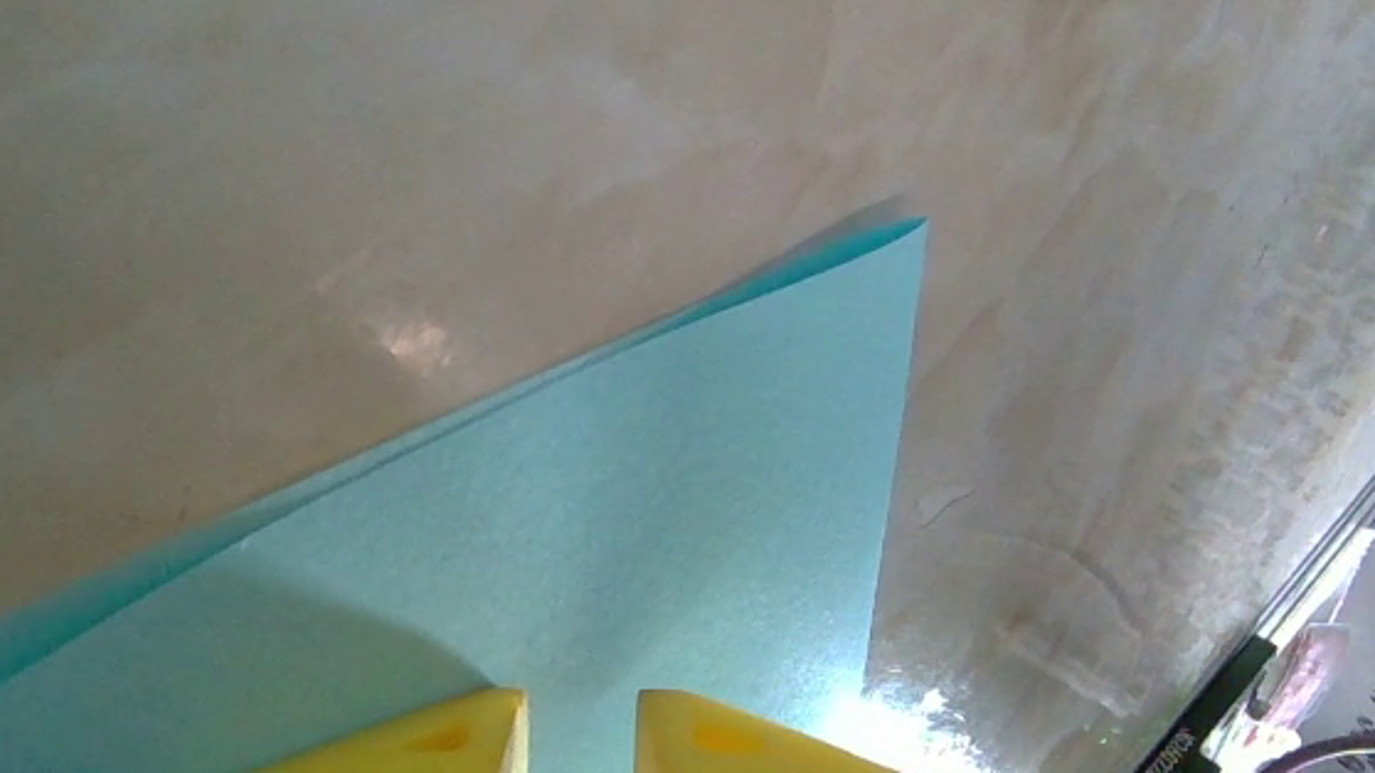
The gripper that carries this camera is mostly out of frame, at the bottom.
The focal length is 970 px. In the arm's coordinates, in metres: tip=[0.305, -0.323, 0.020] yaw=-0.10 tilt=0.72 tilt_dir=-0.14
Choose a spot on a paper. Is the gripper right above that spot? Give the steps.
Paper: pixel (661, 520)
Where the gripper would land: (551, 711)
Offset right in the image ~ 0.014 m
Offset up in the image ~ 0.018 m
Image right, in the arm's axes = (cos(yaw), sin(yaw)) = (cos(-0.10), sin(-0.10)) = (0.995, -0.100)
Image up, in the arm's axes = (-sin(yaw), cos(yaw)) = (0.100, 0.995)
Move = offset right * image right + offset up * image up = 0.014 * (0.995, -0.100) + 0.018 * (0.100, 0.995) = (0.016, 0.017) m
Goal = tip + move = (0.305, -0.323) + (0.016, 0.017) = (0.321, -0.306) m
Length of the move = sqrt(0.016**2 + 0.017**2) = 0.023 m
Lined up (within 0.02 m)? 0.023 >= 0.02, so no
